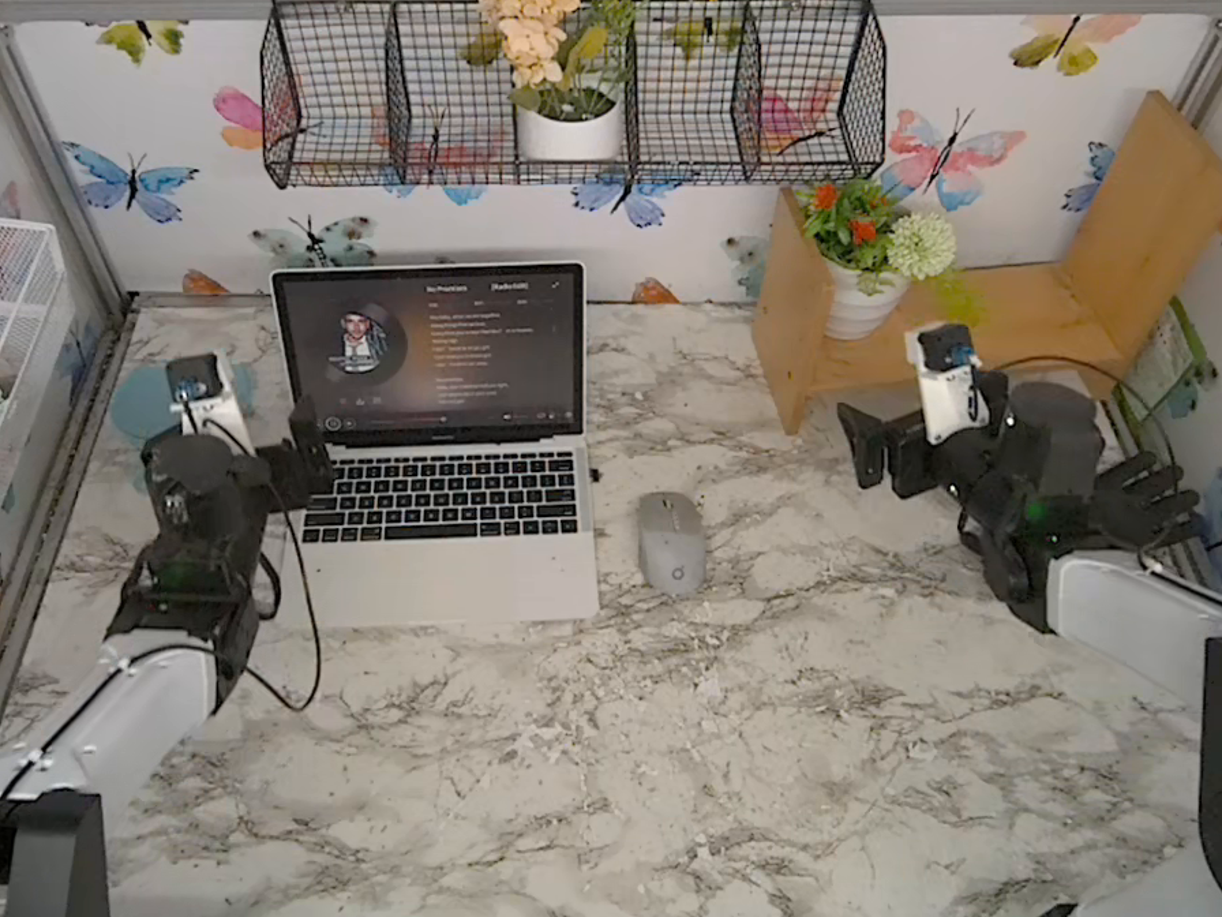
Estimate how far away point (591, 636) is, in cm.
96.1
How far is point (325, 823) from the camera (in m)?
0.857
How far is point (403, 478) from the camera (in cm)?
106.2
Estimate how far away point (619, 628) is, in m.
0.969
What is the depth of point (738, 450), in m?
1.099
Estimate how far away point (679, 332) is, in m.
1.210
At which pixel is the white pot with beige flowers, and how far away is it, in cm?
(565, 93), 90.7 cm
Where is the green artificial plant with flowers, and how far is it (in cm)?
(854, 227), 97.4 cm
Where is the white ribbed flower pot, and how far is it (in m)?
(854, 307), 1.050 m
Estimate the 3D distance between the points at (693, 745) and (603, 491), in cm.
27.6
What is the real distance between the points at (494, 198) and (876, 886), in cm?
77.0
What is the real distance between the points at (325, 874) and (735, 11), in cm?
82.6
